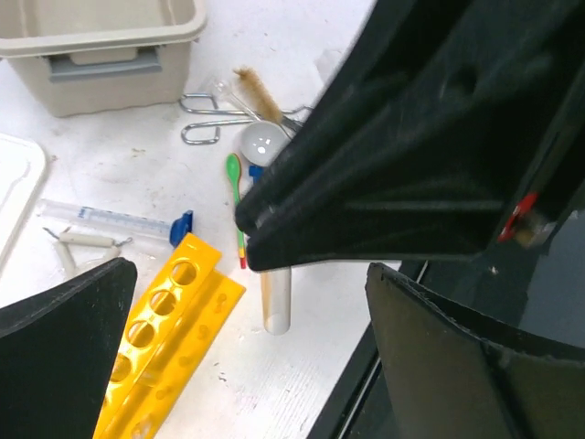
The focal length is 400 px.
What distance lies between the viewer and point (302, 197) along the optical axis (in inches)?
4.71

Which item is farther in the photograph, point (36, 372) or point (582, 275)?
point (582, 275)

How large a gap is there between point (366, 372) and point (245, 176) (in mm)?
274

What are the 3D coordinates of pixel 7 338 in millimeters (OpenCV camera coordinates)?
(-56, 23, 72)

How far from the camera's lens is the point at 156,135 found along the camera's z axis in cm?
49.2

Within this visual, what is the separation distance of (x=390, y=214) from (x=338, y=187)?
2.3 centimetres

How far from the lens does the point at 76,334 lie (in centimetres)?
10.0

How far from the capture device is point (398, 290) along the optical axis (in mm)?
115

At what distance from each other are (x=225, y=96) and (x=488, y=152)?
0.470 m

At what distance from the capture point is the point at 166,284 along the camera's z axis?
13.57 inches

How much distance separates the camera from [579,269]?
57.4 centimetres

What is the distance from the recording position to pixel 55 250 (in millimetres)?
414

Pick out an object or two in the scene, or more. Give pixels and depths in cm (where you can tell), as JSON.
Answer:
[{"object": "yellow rack", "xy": [169, 338]}, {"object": "held test tube", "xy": [276, 300]}, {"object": "blue-capped tube", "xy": [114, 222], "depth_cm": 43.8}]

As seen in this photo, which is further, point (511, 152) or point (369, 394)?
point (369, 394)

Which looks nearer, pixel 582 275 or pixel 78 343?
pixel 78 343

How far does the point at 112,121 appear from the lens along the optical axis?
1.586 ft

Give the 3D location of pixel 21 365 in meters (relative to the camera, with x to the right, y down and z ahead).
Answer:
(-0.056, 0.030, 0.076)

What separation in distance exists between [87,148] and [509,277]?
564 millimetres
